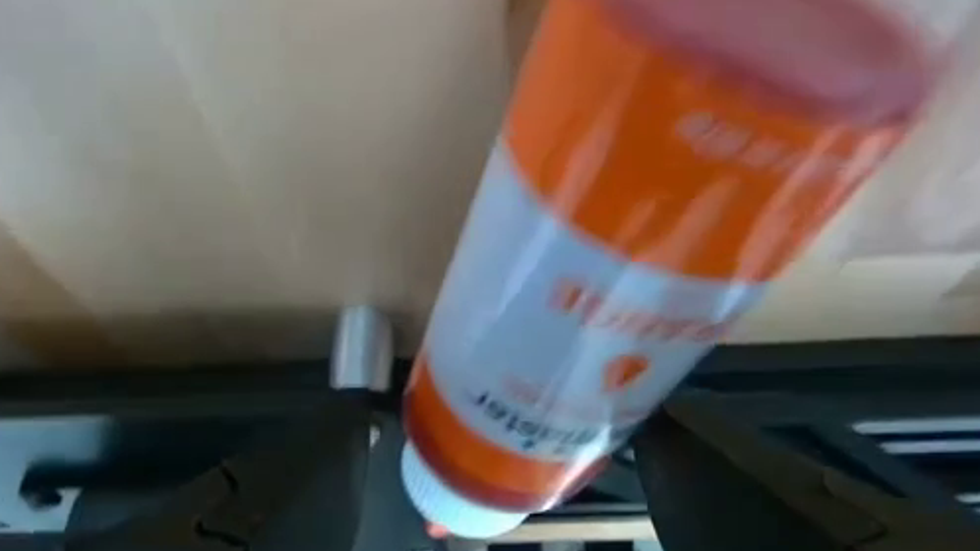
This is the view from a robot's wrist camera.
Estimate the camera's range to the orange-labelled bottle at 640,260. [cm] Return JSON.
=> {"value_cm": 6.7}
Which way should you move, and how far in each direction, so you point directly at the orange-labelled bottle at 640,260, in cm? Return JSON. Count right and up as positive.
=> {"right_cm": 1.0, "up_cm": 3.7}
